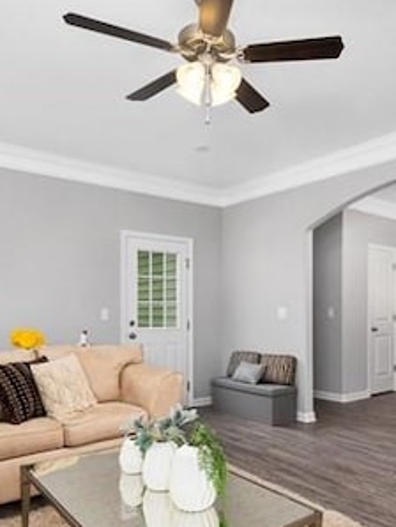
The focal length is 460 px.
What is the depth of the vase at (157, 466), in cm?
179.3
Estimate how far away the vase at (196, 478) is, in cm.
165.5
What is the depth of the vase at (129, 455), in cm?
200.1
